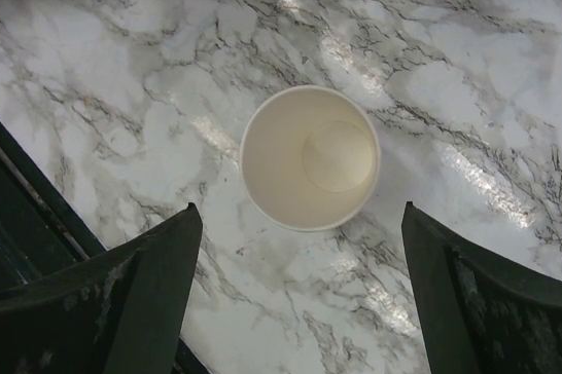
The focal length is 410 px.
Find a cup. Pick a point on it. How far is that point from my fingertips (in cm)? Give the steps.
Where the fingertips would meet: pixel (300, 218), depth ≈ 14.9 cm
Cup: pixel (310, 147), depth ≈ 35.5 cm
Forward = object depth − fingertip depth = 35.5 − 14.9 = 20.6 cm
Right of the fingertips ≈ 0.0 cm
Down from the fingertips ≈ -3.5 cm
Distance = √(forward² + right² + down²) = √(20.6² + 0.0² + (-3.5)²) = 20.9 cm
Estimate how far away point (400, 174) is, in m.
0.340
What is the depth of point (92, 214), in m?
0.410
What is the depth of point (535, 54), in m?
0.314
